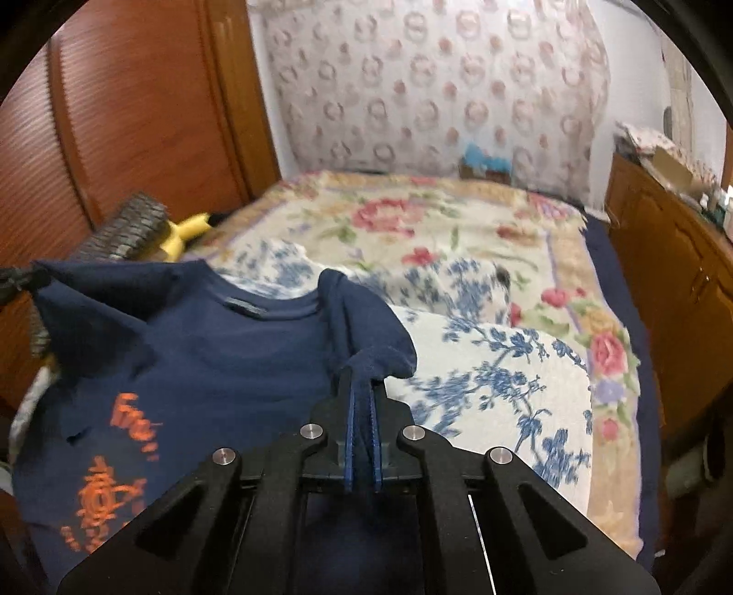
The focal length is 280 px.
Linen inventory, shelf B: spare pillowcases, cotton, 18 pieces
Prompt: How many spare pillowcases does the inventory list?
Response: 18 pieces

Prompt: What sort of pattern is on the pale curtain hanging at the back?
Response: It has rows of pinkish-brown rings and dots.

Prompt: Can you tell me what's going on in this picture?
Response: A black gripper is holding up a navy blue garment with orange lettering in front of a bed with flowery covers in a room with wooden furniture.

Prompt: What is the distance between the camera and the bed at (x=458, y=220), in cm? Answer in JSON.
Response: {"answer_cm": 87.1}

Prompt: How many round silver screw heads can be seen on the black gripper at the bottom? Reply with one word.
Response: Four

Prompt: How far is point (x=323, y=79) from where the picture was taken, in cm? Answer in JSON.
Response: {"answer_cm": 146.8}

